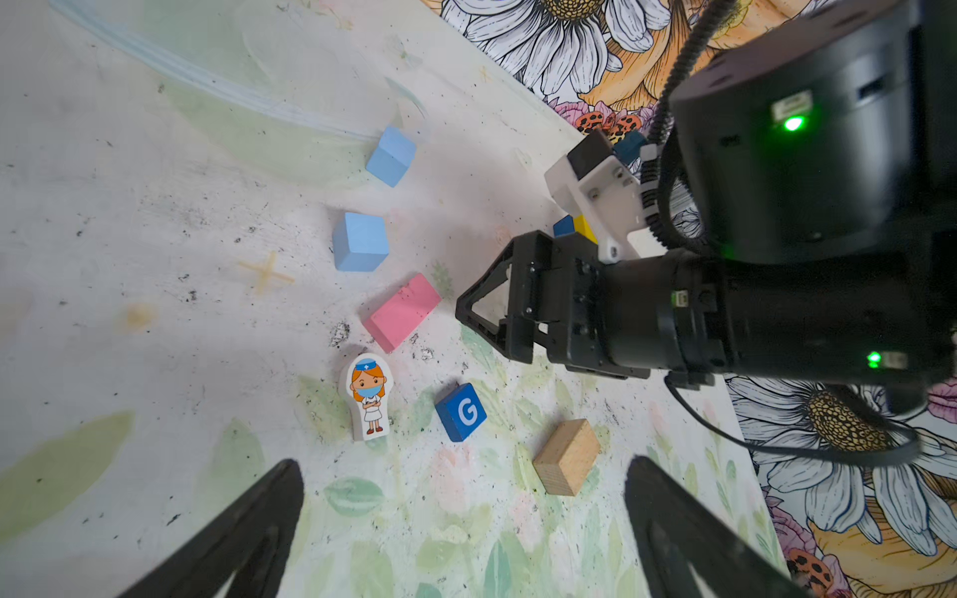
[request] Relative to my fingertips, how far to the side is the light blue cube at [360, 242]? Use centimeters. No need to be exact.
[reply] Looks like 7 centimeters left.
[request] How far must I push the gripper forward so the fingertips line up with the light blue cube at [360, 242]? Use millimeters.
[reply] About 162 millimeters along the axis.
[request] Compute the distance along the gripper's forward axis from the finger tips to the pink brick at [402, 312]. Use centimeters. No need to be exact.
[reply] Approximately 16 centimeters.
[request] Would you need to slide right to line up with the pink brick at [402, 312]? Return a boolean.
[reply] False
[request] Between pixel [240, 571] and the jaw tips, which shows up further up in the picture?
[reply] In the picture, the jaw tips appear further up.
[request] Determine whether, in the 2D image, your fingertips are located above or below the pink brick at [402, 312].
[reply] The fingertips appear below the pink brick at [402, 312] in the 2D image.
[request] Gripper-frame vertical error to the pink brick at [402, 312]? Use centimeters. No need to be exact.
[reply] It's 4 centimeters down.
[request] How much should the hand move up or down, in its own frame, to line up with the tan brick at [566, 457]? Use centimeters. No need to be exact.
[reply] It's 16 centimeters down in the gripper's frame.
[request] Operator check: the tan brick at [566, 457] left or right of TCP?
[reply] I'm going with right.
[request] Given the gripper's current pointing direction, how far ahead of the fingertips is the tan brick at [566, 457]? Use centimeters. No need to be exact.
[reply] 13 centimeters more.
